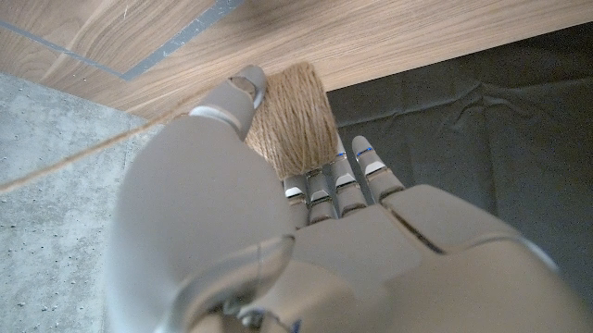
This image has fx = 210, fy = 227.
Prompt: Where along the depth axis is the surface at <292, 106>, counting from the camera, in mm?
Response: Maybe 125 millimeters.

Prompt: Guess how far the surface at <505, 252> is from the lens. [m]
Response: Estimated at 0.049 meters.

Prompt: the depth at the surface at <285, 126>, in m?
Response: About 0.126 meters.

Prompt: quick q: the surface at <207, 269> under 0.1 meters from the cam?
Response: Yes.

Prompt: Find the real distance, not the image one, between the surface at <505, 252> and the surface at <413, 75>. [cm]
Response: Around 41.4 centimeters.

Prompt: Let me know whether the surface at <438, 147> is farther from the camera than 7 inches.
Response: Yes.

